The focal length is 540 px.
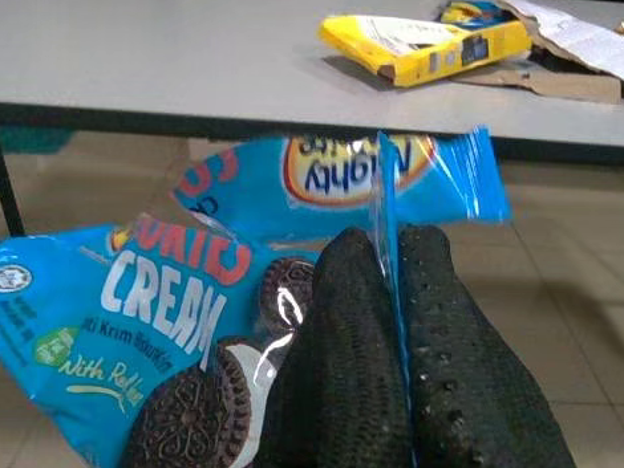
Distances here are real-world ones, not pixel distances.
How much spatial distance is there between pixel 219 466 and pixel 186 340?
0.03m

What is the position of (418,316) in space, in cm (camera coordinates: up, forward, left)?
(-1.0, 6.8, -1.4)

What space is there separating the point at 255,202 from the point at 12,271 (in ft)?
0.22

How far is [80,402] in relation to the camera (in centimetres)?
13.4

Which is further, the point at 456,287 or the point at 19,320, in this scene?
the point at 19,320

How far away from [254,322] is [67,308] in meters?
0.05

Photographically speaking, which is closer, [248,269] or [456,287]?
[456,287]

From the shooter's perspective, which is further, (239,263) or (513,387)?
(239,263)

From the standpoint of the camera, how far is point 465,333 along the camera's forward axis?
0.214 ft

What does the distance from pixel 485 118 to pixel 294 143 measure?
1.125ft

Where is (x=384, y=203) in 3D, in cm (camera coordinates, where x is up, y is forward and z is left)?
(0.5, 8.9, -1.2)

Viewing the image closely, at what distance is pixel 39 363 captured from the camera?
0.14 meters

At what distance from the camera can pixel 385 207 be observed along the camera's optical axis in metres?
0.09

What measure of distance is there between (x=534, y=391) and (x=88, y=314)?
0.12 meters

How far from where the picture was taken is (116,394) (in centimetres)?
13.4

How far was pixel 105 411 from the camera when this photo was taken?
0.13 meters

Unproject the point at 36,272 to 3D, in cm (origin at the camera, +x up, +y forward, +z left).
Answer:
(-1.0, 14.8, 7.4)

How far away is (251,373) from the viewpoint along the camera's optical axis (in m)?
0.12

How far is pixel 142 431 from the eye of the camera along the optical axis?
4.96 inches

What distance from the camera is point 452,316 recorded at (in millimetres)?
68

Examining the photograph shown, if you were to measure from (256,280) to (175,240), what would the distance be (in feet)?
0.09
